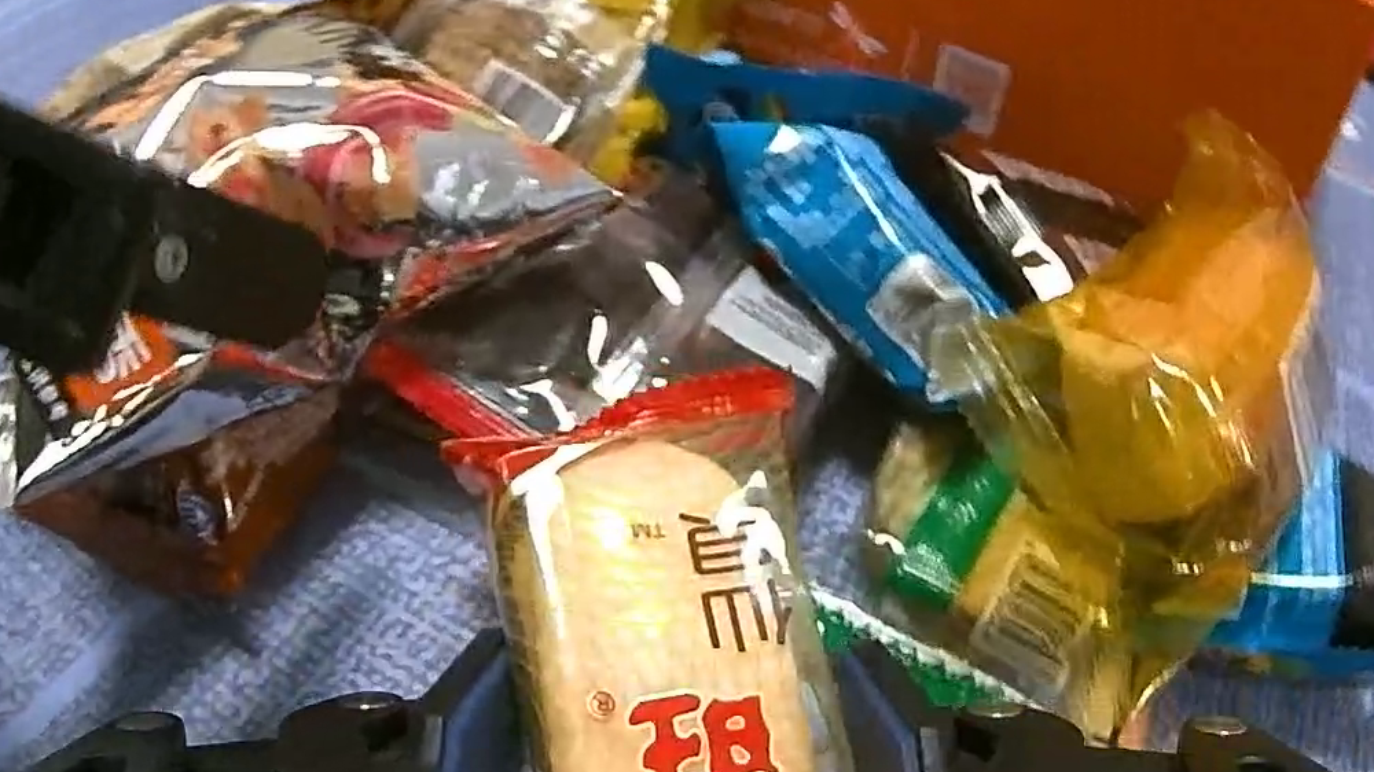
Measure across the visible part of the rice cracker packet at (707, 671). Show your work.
True size ≈ 3.8 cm
Edge pixels: (521, 713), (822, 646)
Size in pixels = √((822 − 521)² + (713 − 646)²) = 308 px
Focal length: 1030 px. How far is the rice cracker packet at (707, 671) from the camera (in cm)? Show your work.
Distance from the camera = focal length × true size / size in pixels = 1030 × 3.8 / 308 = 12.7 cm
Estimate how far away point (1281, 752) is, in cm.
7.9
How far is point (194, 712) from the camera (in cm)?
15.6
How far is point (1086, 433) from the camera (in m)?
0.15
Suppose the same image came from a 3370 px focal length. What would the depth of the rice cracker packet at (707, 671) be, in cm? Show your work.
Distance from the camera = focal length × true size / size in pixels = 3370 × 3.8 / 308 = 41.6 cm
